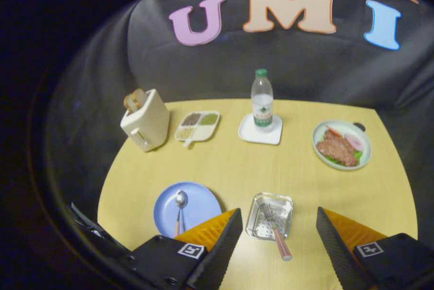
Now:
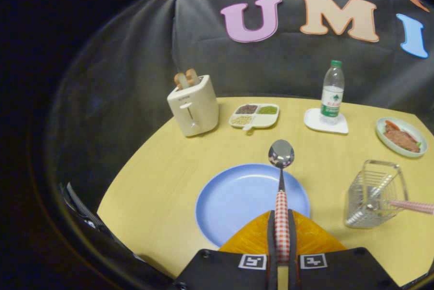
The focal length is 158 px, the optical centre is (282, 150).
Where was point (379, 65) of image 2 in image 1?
[333, 60]
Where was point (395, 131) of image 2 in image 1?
[332, 140]
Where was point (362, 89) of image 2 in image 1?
[313, 83]
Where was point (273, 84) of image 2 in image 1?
[220, 85]
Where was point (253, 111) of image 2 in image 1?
[196, 122]
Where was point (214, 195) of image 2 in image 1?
[165, 207]
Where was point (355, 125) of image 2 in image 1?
[290, 132]
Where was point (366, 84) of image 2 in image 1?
[317, 78]
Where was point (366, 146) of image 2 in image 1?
[296, 158]
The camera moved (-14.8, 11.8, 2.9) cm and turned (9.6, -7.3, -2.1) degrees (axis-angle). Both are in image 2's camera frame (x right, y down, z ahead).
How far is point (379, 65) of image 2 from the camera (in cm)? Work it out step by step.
Same point in image 1: (333, 60)
Lens distortion: too large to triangulate
Depth by eye ≈ 49.7 cm
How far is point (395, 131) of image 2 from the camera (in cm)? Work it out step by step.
Same point in image 1: (332, 140)
Lens distortion: too large to triangulate
Depth by eye ≈ 40.6 cm
